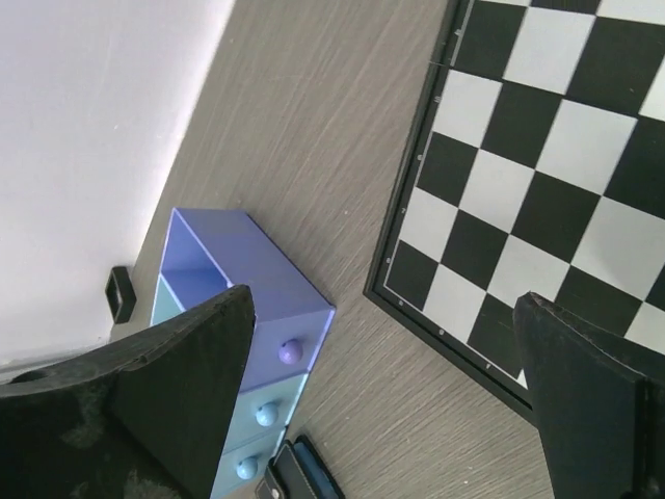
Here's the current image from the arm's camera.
What's the spacing between the jaw tips and the wallet, in cm? Number only.
31.3
